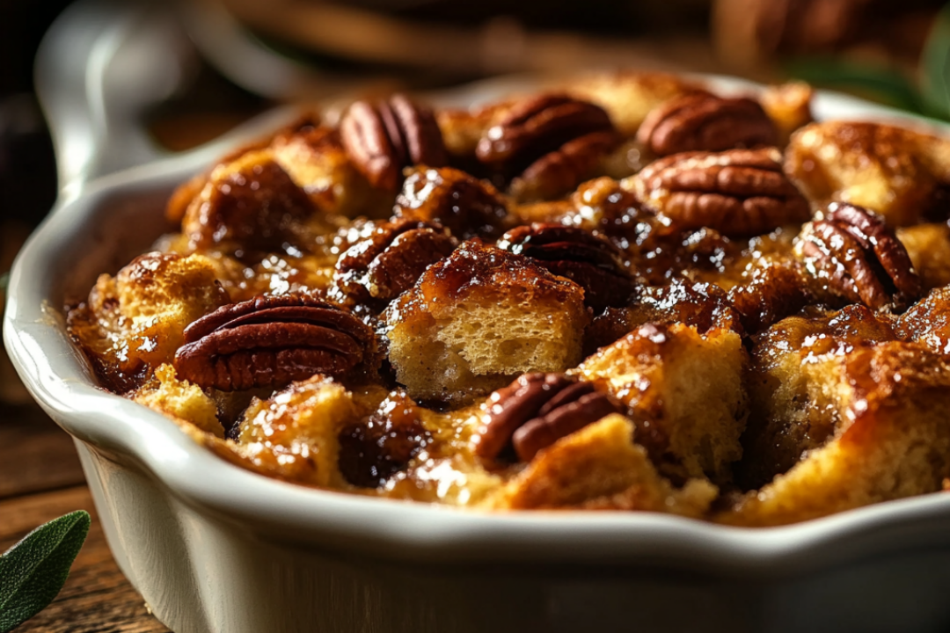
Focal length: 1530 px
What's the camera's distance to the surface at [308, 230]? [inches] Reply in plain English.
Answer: Measured from the camera, the surface at [308, 230] is 11.1 inches away.
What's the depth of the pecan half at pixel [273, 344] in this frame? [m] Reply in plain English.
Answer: The camera sees the pecan half at pixel [273, 344] at a depth of 0.239 metres.
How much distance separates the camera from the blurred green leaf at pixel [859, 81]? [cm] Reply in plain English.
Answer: Along the camera's viewing axis, the blurred green leaf at pixel [859, 81] is 41.4 centimetres out.
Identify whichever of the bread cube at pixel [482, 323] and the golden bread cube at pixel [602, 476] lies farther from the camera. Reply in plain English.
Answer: Of the bread cube at pixel [482, 323] and the golden bread cube at pixel [602, 476], the one with the larger depth is the bread cube.
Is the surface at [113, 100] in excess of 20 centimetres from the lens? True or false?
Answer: true
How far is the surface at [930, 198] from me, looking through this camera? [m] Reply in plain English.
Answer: The depth of the surface at [930, 198] is 0.285 metres.
